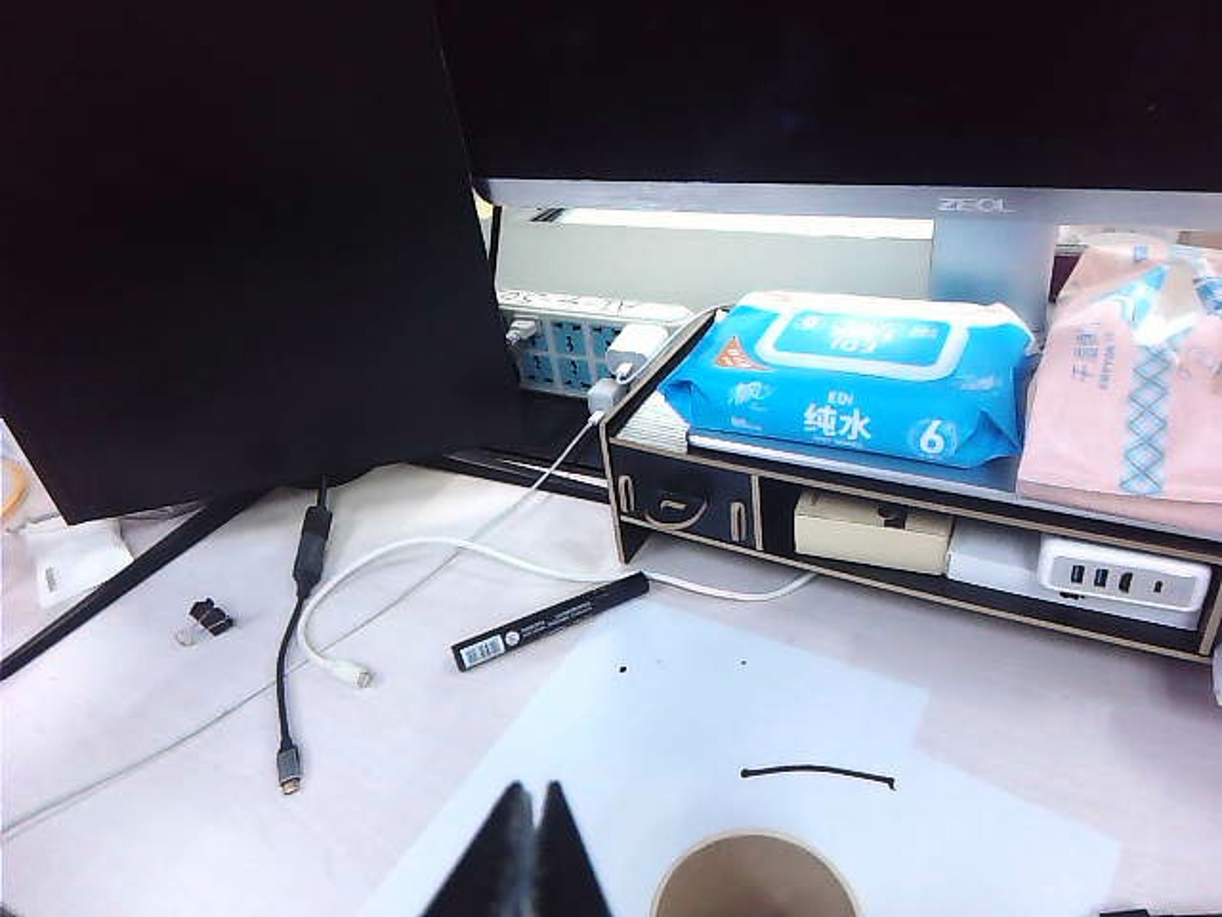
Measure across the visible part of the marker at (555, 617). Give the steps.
Real size ≈ 13.9 cm
Endpoints: (454, 659), (647, 581)
Size in the image = √((647 - 454)² + (659 - 581)²) = 208 px
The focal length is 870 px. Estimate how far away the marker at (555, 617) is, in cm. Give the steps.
Depth = focal length · real size / size in the image = 870 · 13.9 / 208 = 58.1 cm
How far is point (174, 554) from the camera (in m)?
0.707
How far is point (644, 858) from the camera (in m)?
0.438
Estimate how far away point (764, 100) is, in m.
0.471
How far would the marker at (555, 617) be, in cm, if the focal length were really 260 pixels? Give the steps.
Depth = focal length · real size / size in the image = 260 · 13.9 / 208 = 17.4 cm
